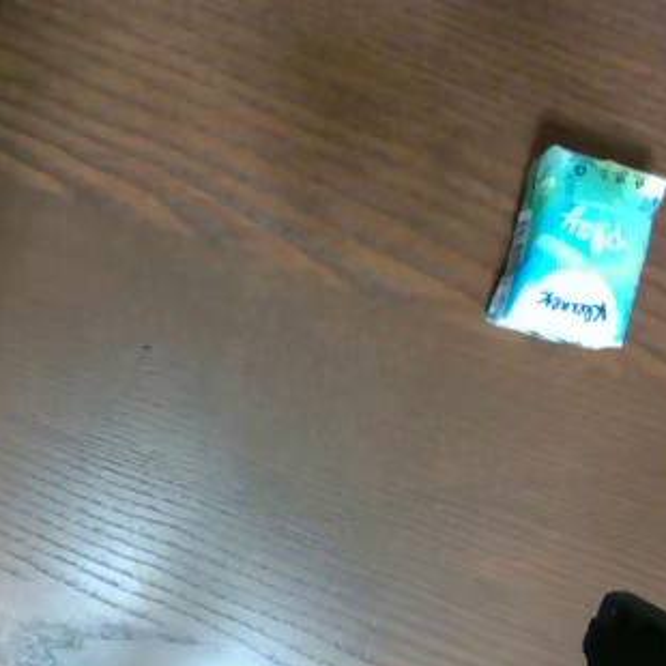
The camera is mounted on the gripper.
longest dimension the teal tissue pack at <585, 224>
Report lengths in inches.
Approximately 3.0 inches.
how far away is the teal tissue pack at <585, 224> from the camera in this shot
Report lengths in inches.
That's 11.1 inches.
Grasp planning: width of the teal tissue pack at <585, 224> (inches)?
2.0 inches or so.
